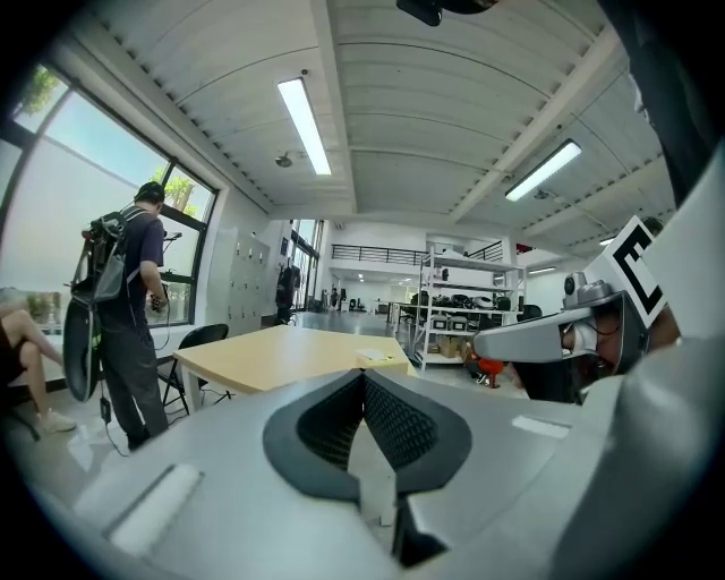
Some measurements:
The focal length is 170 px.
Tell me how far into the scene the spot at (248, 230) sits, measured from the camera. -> 257 cm
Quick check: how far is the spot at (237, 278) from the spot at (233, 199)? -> 124 cm
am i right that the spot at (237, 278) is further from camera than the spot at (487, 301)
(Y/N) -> N
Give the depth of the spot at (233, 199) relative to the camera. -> 208 cm
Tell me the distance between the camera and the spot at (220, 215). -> 191 cm
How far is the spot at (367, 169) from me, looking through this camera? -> 204 cm
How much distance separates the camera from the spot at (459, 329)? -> 250 cm
